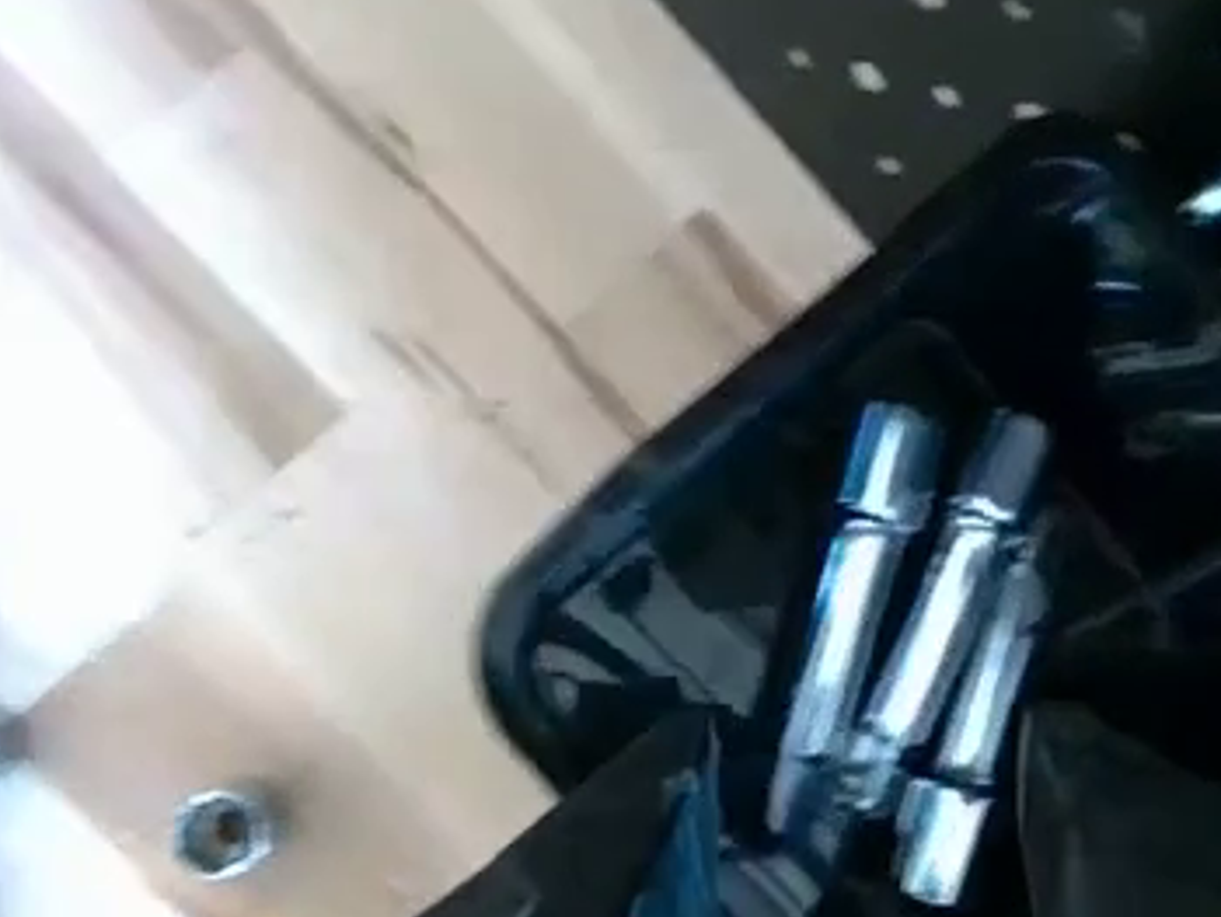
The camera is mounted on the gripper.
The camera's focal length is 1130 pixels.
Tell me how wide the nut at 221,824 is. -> 17 millimeters.
